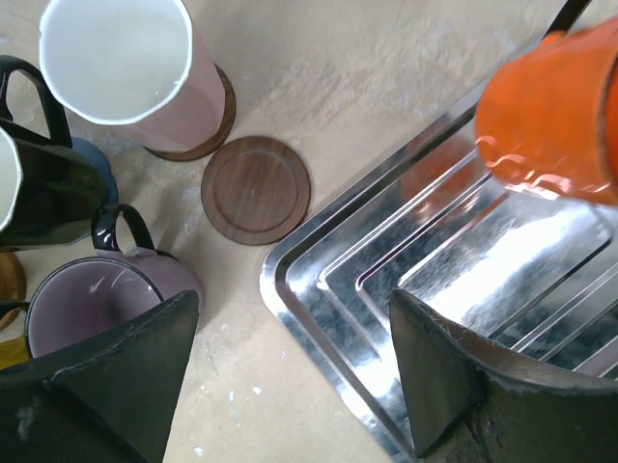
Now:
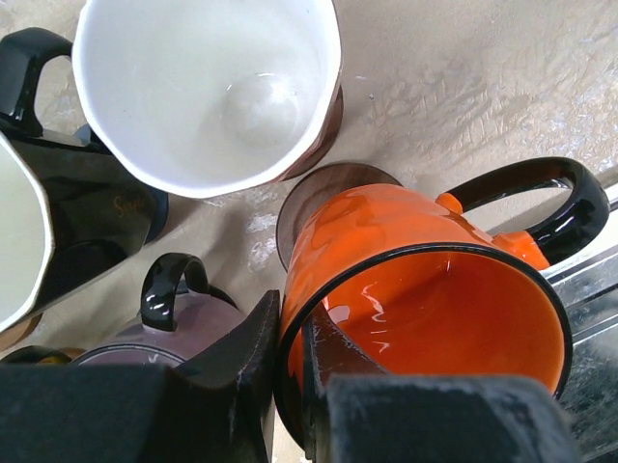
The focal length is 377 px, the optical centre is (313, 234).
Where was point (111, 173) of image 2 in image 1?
[65, 153]
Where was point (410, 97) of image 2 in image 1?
[283, 85]
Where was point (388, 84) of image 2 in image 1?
[265, 78]
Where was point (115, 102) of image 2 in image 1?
[55, 81]
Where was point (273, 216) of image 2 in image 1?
[198, 187]
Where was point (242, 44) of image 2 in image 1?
[148, 58]
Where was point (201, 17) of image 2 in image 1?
[110, 36]
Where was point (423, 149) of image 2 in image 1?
[299, 118]
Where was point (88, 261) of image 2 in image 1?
[50, 204]
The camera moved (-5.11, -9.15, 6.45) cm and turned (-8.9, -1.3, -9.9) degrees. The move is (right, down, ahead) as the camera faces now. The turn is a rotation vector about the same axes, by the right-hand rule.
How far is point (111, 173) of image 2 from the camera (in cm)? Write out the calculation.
In image 1: (65, 153)
Lens distortion: small
With the camera's turn undone = (65, 153) rotated by (8.9, 1.3, 9.9) degrees = (87, 48)
Shift in y = 48 - 173 = -125 px
Pixels from centre = 48 - 234 = -186 px
Depth = (focal length × move down - pixels from centre × move ahead) / shift = (377 × (-9.15) - (-186) × 6.45) / (-125) = (-3449.55 - (-1199.7)) / (-125) = -2249.85 / (-125) = 18.0 cm
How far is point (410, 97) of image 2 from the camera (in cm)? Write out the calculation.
In image 1: (283, 85)
Lens distortion: small
With the camera's turn undone = (283, 85) rotated by (8.9, 1.3, 9.9) degrees = (323, 10)
Shift in x = 323 - 410 = -87 px
Pixels from centre = 323 - 313 = 10 px
Depth = (focal length × move right - pixels from centre × move ahead) / shift = (377 × (-5.11) - 10 × 6.45) / (-87) = (-1926.47 - 64.5) / (-87) = -1990.97 / (-87) = 22.9 cm
